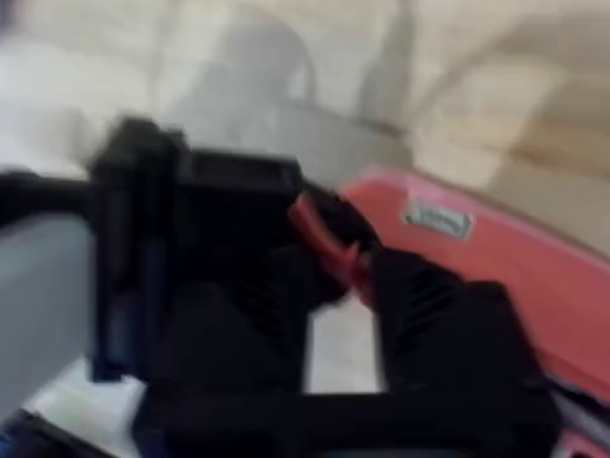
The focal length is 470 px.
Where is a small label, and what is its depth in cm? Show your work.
Pixel: (442, 220)
Opposite edges: (405, 209), (470, 228)
Size in the image = √((470 - 405)² + (228 - 209)²) = 68 px
Real size ≈ 3.6 cm
Depth = focal length × real size / size in the image = 470 × 3.6 / 68 = 24.9 cm
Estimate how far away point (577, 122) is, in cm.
25.6
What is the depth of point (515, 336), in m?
0.13
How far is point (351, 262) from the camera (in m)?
0.21
